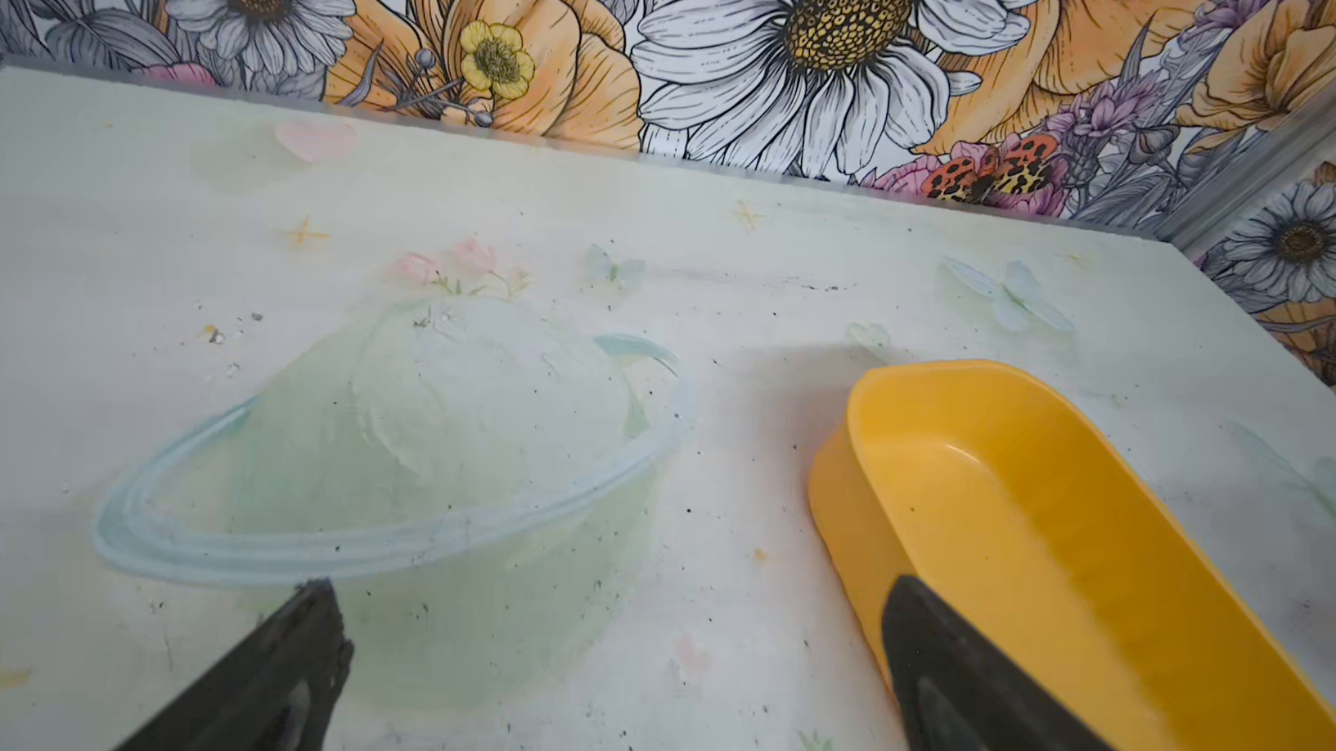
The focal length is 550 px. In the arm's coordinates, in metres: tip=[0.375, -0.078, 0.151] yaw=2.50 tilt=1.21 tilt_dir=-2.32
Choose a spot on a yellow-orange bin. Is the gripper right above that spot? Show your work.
Yellow-orange bin: at (1040, 550)
Going straight down, the gripper lands at: (516, 727)
Error right in the picture ≈ 0.287 m
Error up in the picture ≈ 0.082 m
Picture right, in the arm's axes = (cos(yaw), sin(yaw)) = (cos(2.50), sin(2.50)) = (-0.801, 0.598)
Picture up, in the arm's axes = (-sin(yaw), cos(yaw)) = (-0.598, -0.801)
Move = error right × picture right + error up × picture up = 0.287 × (-0.801, 0.598) + 0.082 × (-0.598, -0.801) = (-0.279, 0.106) m
Goal = tip + move = (0.375, -0.078) + (-0.279, 0.106) = (0.096, 0.028) m
Distance to move = √((-0.279)² + 0.106²) = 0.298 m
Lined up (within 0.02 m)? 0.298 ≥ 0.02, so no
